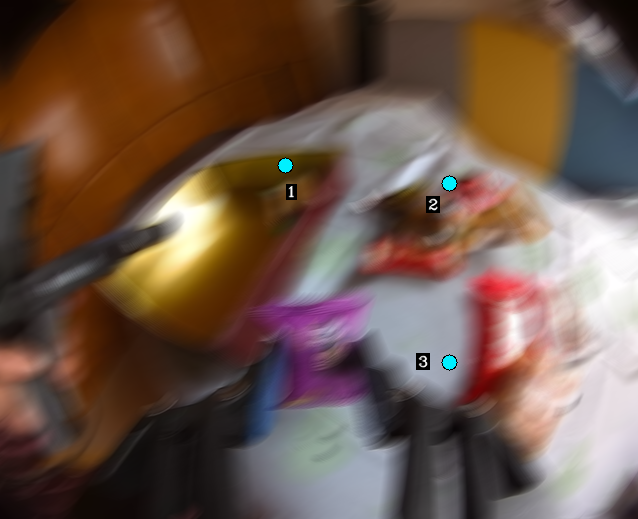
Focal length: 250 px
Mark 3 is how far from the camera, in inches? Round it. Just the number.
6

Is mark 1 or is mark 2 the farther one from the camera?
mark 1

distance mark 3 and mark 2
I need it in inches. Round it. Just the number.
9

